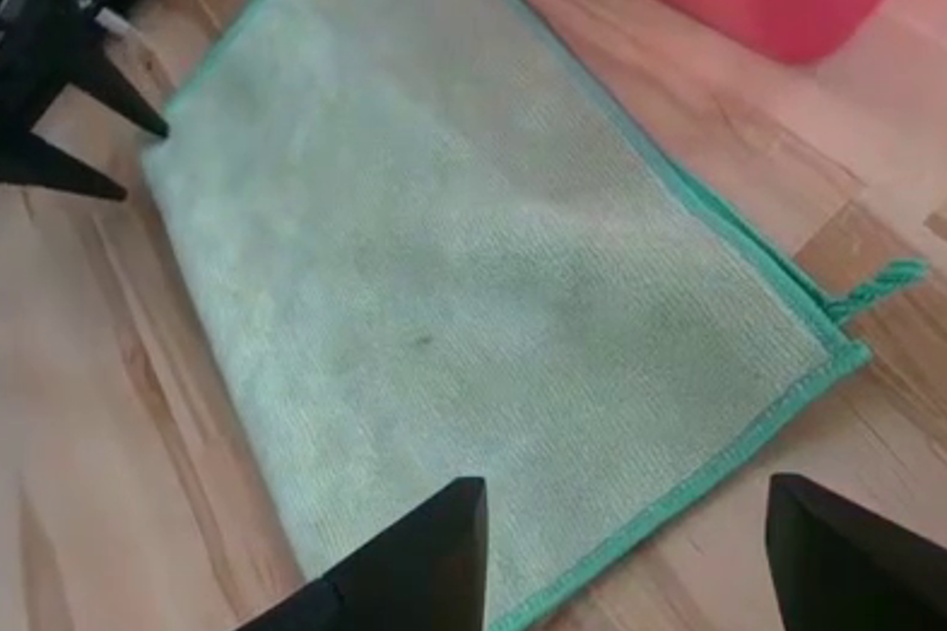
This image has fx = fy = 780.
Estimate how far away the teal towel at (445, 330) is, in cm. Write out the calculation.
Physical size ≈ 20.8 cm
Edges: (291, 543), (611, 102)
Apparent size = √((611 - 291)² + (543 - 102)²) = 545 px
Distance from the camera = focal length × physical size / apparent size = 780 × 20.8 / 545 = 29.8 cm
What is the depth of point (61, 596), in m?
0.361
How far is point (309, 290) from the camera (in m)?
0.340
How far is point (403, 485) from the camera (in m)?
0.286
